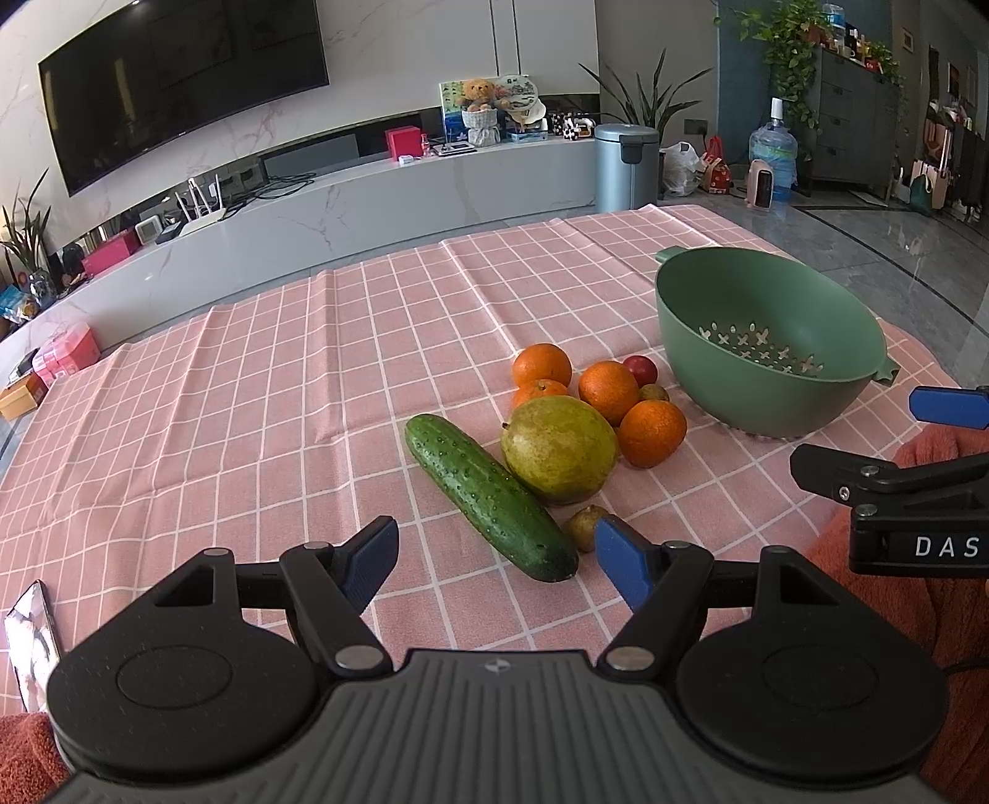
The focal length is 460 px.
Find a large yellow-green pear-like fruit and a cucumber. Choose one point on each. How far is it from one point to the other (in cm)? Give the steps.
Large yellow-green pear-like fruit: at (560, 449), depth ≈ 24.9 cm
Cucumber: at (489, 495), depth ≈ 25.5 cm
Offset across the image ≈ 4.7 cm
Depth offset = 25.5 - 24.9 = 0.6 cm
Straight-line distance = √(offset across the image² + depth offset²) = √(4.7² + 0.6²) = 4.7 cm
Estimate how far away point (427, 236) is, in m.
1.717
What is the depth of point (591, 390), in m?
0.311
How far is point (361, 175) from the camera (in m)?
1.504
